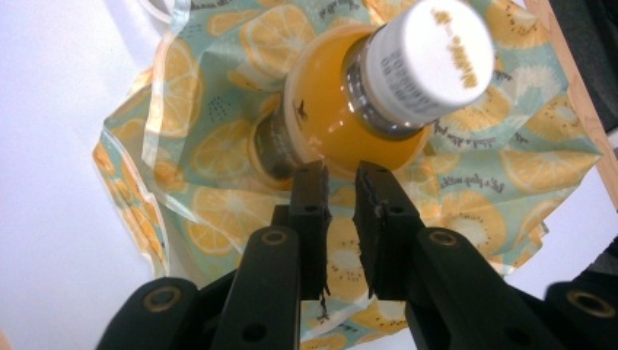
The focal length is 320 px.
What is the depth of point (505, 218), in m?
0.19
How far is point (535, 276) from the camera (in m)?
0.30
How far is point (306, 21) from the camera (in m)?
0.17
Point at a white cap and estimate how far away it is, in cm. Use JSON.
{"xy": [427, 67], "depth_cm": 7.7}
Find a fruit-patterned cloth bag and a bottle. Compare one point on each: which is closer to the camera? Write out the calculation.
Fruit-patterned cloth bag: at (505, 162), depth ≈ 18.7 cm
Bottle: at (373, 83), depth ≈ 7.2 cm
Compare the depths: 7.2 < 18.7
Answer: bottle
